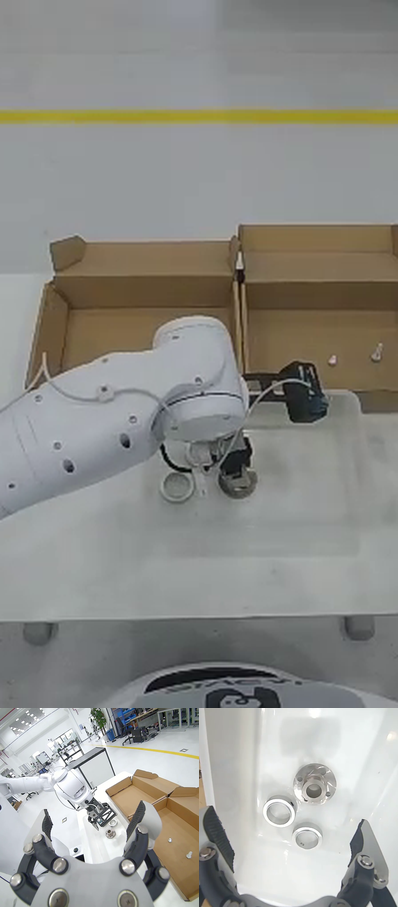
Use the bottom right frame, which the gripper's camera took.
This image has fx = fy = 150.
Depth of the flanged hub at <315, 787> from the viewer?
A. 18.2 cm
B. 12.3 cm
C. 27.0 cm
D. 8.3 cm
A
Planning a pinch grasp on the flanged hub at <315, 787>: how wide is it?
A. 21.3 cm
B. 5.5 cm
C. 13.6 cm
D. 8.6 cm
B
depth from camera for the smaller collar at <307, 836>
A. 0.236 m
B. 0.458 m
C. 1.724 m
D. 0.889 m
A
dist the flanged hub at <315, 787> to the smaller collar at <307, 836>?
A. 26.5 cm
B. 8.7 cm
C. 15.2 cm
B
